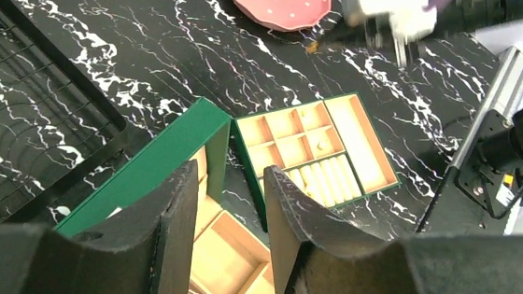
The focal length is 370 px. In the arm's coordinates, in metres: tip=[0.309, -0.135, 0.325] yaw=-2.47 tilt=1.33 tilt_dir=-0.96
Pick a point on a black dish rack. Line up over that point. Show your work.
Black dish rack: pixel (27, 127)
Spot straight below the gripper: (164, 257)
Error right in the picture ~ -0.178 m
Error up in the picture ~ 0.140 m
Picture right, in the arm's axes = (cos(yaw), sin(yaw)) = (cos(-2.47), sin(-2.47)) = (-0.783, -0.622)
Picture up, in the arm's axes = (-sin(yaw), cos(yaw)) = (0.622, -0.783)
Move = error right * picture right + error up * picture up = -0.178 * (-0.783, -0.622) + 0.140 * (0.622, -0.783) = (0.226, 0.001) m
New position = tip + move = (0.309, -0.135) + (0.226, 0.001) = (0.535, -0.134) m
Length of the move = sqrt(0.226**2 + 0.001**2) = 0.226 m
Lined up before the move (within 0.02 m)? 0.226 >= 0.02, so no
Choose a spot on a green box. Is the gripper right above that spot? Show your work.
Green box: pixel (322, 123)
Spot straight below the gripper: (164, 257)
Error right in the picture ~ 0.213 m
Error up in the picture ~ 0.199 m
Picture right, in the arm's axes = (cos(yaw), sin(yaw)) = (cos(-2.47), sin(-2.47)) = (-0.783, -0.622)
Picture up, in the arm's axes = (-sin(yaw), cos(yaw)) = (0.622, -0.783)
Move = error right * picture right + error up * picture up = 0.213 * (-0.783, -0.622) + 0.199 * (0.622, -0.783) = (-0.043, -0.288) m
New position = tip + move = (0.309, -0.135) + (-0.043, -0.288) = (0.266, -0.423) m
Length of the move = sqrt((-0.043)**2 + (-0.288)**2) = 0.291 m
Lined up (within 0.02 m)? 0.291 >= 0.02, so no
